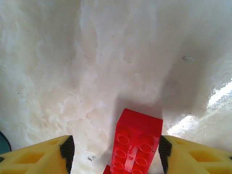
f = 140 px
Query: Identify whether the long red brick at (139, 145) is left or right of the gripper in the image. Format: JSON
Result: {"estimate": "right"}
